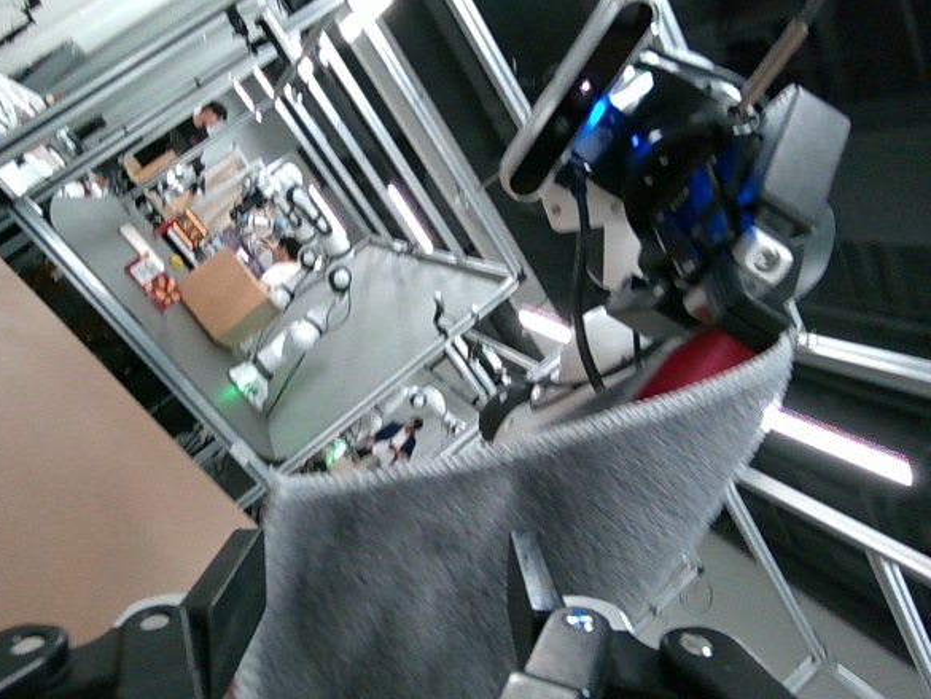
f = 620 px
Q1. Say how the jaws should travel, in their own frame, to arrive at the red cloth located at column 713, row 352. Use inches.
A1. right: 4.5 inches, up: 1.8 inches and forward: 2.4 inches

